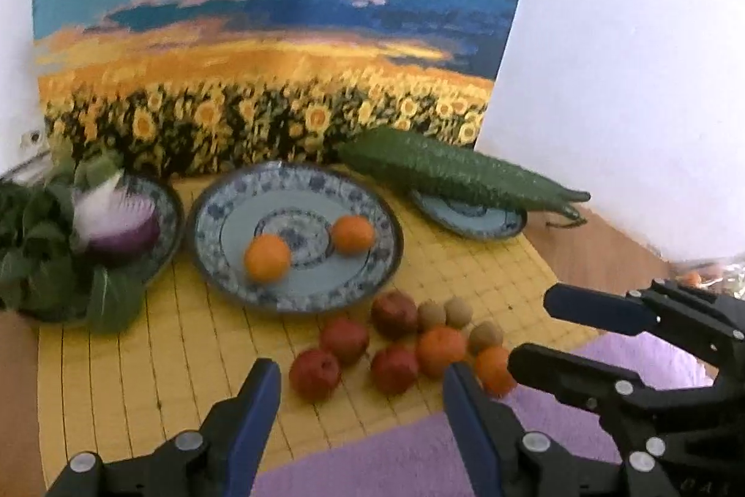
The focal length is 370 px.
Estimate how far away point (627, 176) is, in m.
0.414
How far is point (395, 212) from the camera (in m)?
0.364
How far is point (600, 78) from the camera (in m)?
0.354
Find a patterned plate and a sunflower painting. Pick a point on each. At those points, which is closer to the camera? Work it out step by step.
Patterned plate: pixel (294, 203), depth ≈ 33.3 cm
Sunflower painting: pixel (229, 10), depth ≈ 24.8 cm
Compare the depths: 24.8 < 33.3
Answer: sunflower painting
